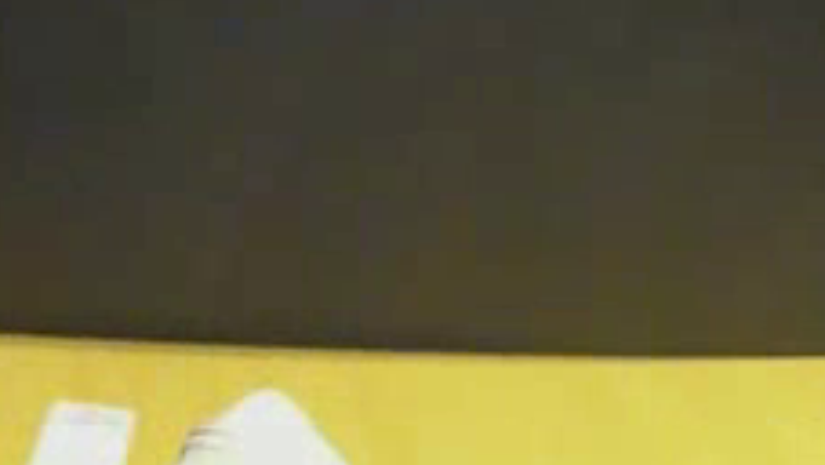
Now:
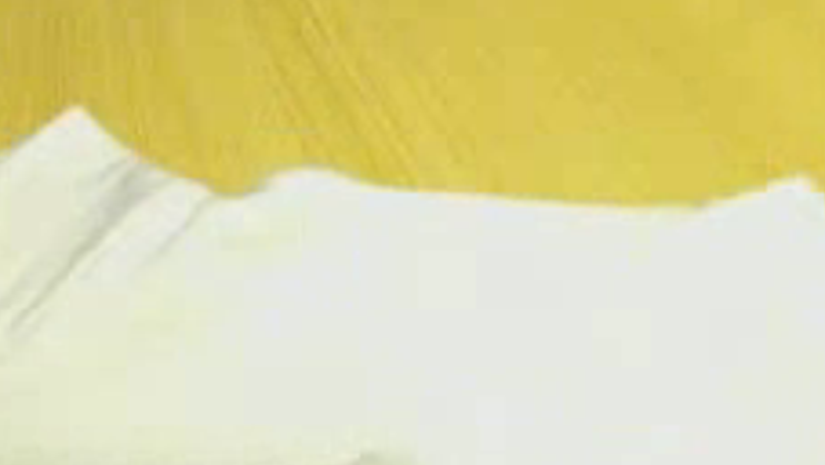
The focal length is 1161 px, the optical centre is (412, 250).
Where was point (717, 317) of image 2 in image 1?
out of view
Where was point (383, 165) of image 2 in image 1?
out of view
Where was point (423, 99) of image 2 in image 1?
out of view
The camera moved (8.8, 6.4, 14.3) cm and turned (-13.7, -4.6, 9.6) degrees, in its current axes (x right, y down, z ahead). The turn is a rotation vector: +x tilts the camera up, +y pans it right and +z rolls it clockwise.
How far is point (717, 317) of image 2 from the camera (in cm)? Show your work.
In image 1: out of view, so can't triangulate
Depth: about 26.1 cm
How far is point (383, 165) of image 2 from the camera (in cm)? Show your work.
In image 1: out of view, so can't triangulate
Depth: about 33.2 cm
